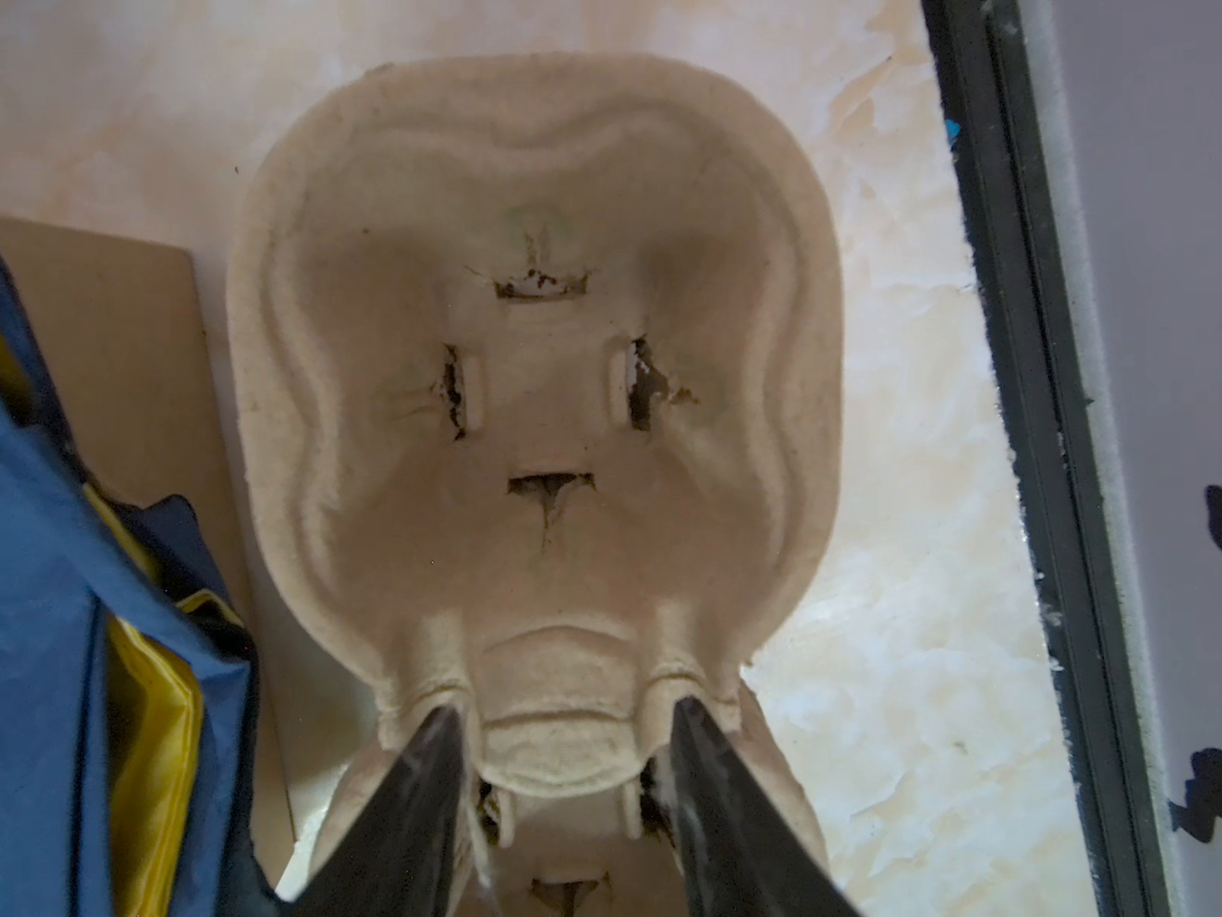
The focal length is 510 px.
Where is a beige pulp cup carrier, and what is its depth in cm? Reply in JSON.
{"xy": [535, 297], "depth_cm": 12.4}
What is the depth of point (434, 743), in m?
0.082
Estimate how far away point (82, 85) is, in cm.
14.3
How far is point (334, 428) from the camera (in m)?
0.092
